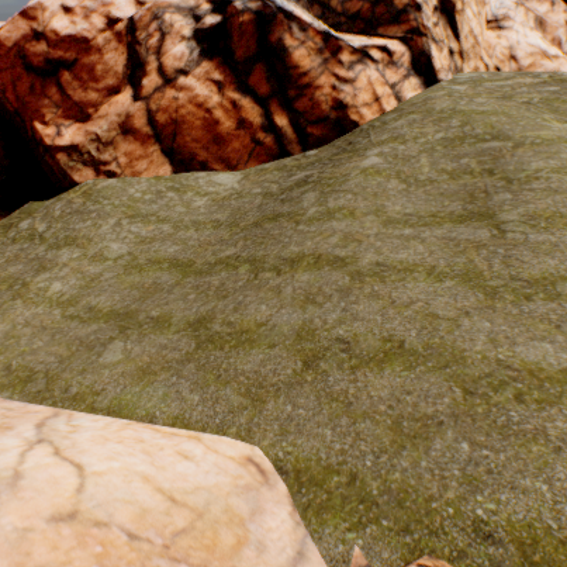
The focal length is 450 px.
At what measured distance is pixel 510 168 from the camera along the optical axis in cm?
1598

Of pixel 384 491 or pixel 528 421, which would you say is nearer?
pixel 384 491

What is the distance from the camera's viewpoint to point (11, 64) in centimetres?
2293

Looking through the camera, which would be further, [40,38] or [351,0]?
[351,0]

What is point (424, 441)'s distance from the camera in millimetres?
7666

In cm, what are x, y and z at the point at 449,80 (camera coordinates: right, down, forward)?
(938, -1174, 2623)

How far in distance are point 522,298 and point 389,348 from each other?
3134mm

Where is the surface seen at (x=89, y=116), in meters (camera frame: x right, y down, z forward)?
(-11.12, -9.59, 23.65)

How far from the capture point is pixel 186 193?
72.4ft

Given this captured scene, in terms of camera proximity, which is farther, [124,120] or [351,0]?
[351,0]

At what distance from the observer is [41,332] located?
13.7 meters

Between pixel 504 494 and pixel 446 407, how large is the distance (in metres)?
1.58

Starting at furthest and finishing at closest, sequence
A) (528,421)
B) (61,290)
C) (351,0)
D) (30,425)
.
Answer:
(351,0)
(61,290)
(528,421)
(30,425)

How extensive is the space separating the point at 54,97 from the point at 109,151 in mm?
5375

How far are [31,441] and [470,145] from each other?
17.9m

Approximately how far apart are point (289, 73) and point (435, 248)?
1495cm

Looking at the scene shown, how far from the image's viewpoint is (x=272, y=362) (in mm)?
10103

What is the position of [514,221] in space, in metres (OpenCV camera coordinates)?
(6.14, -1.77, 13.05)

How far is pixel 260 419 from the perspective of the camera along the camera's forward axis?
8850 millimetres

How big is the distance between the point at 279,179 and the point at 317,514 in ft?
55.5

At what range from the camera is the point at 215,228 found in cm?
1820

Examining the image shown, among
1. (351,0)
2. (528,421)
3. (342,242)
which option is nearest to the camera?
(528,421)

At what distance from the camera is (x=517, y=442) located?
7.31 m
